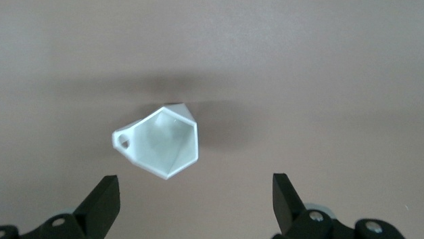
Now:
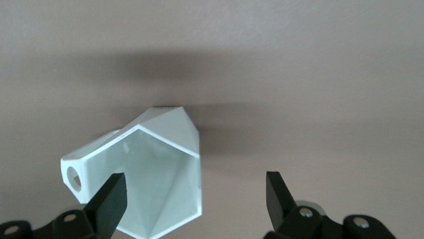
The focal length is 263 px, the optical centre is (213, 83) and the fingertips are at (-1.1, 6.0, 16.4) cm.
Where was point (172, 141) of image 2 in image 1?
[182, 116]
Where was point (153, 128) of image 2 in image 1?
[171, 109]
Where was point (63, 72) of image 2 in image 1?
[103, 82]
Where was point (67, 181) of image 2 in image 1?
[118, 144]
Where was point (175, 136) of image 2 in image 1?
[183, 115]
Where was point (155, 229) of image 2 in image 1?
[172, 169]
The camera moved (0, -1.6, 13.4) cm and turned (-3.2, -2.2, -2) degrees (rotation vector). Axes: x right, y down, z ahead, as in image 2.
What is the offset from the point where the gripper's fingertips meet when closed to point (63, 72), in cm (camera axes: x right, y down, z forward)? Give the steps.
Same point in image 1: (103, 82)
Lens distortion: small
Without the rotation = (103, 82) rotated by (3.2, 2.2, 2) degrees = (115, 64)
Disparity in x = 115 - 63 = 52 px
Pixels from centre = 115 - 213 = -98 px
Depth = (focal length · move right - pixels from centre · move ahead) / disparity = (263 · 0 - (-98) · 13.4) / 52 = (0 - (-1313.2)) / 52 = 1313.2 / 52 = 25.3 cm
Right of the camera = (x - centre x) · depth / focal length = (63 - 213) · 25.3 / 263 = -14.4 cm
Down from the camera = (y - centre y) · depth / focal length = (72 - 83) · 25.3 / 263 = -1.1 cm
From the fingertips = (right, down, depth) - fingertips = (-14.4, -1.1, 25.3) - (-1.1, 6.0, 16.4) = (-13.3, -7.1, 8.9) cm
Would closing now pinch that exact spot? no
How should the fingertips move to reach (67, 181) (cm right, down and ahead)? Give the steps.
Same point in image 1: (118, 144)
Lens distortion: small
Without the rotation = (118, 144) rotated by (3.2, 2.2, 2) degrees = (128, 125)
Disparity in x = 128 - 67 = 61 px
Pixels from centre = 128 - 213 = -85 px
Depth = (focal length · move right - pixels from centre · move ahead) / disparity = (263 · 0 - (-85) · 13.4) / 61 = (0 - (-1139)) / 61 = 1139 / 61 = 18.7 cm
Right of the camera ≈ -10.5 cm
Down from the camera ≈ 7.1 cm
From the fingertips = (right, down, depth) - fingertips = (-10.5, 7.1, 18.7) - (-1.1, 6.0, 16.4) = (-9.4, 1.1, 2.3) cm
Would closing now pinch that exact spot? no
